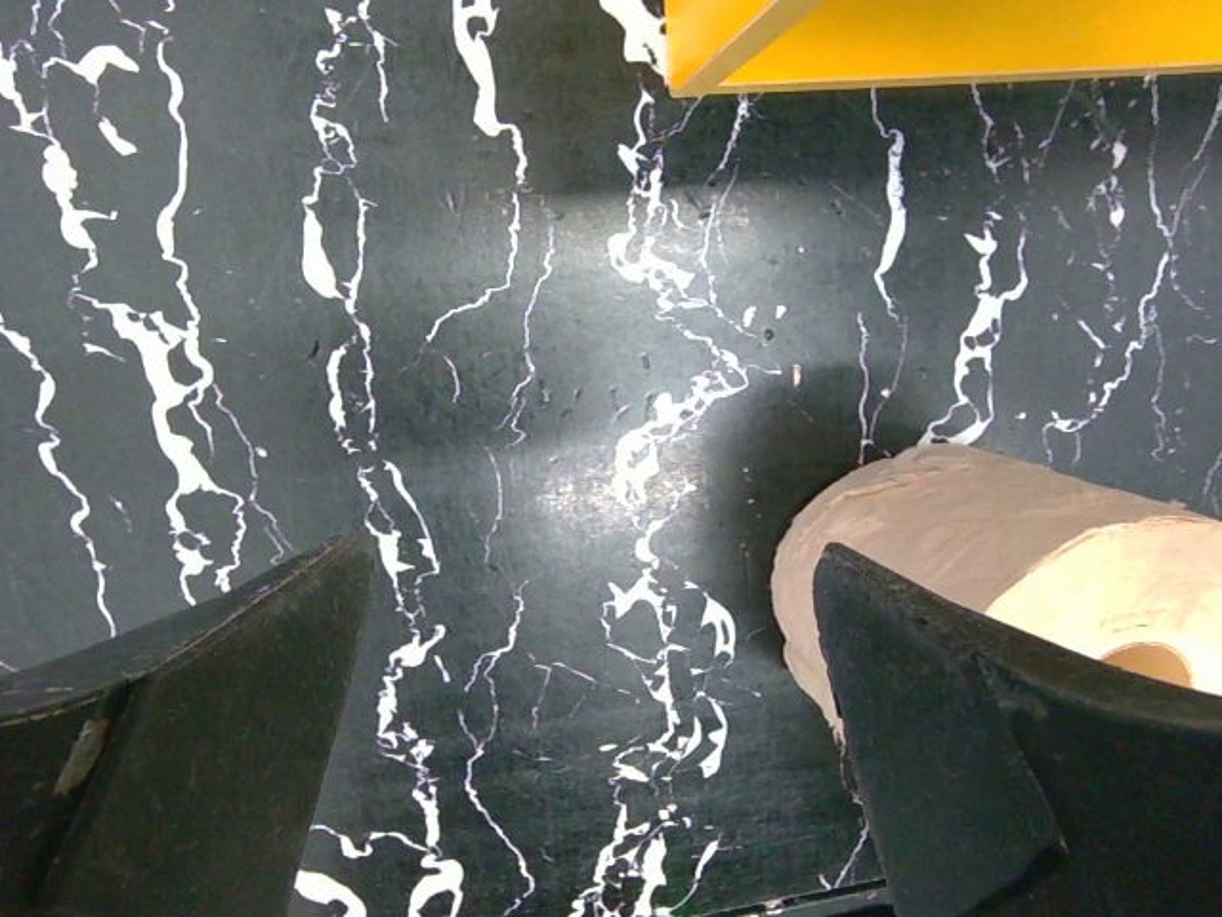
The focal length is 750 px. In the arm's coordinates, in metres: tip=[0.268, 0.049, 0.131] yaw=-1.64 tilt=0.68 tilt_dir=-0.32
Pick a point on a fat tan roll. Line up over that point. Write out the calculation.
Fat tan roll: at (1007, 535)
Spot straight below the gripper: (527, 447)
Offset right in the picture ≈ 0.118 m
Offset up in the picture ≈ -0.011 m
Picture right, in the arm's axes = (cos(yaw), sin(yaw)) = (cos(-1.64), sin(-1.64)) = (-0.069, -0.998)
Picture up, in the arm's axes = (-sin(yaw), cos(yaw)) = (0.998, -0.069)
Move = offset right × picture right + offset up × picture up = 0.118 × (-0.069, -0.998) + (-0.011) × (0.998, -0.069) = (-0.019, -0.117) m
Target = tip + move = (0.268, 0.049) + (-0.019, -0.117) = (0.249, -0.068) m
Distance to move = √((-0.019)² + (-0.117)²) = 0.119 m
Lined up before moving (within 0.02 m)? 0.119 ≥ 0.02, so no
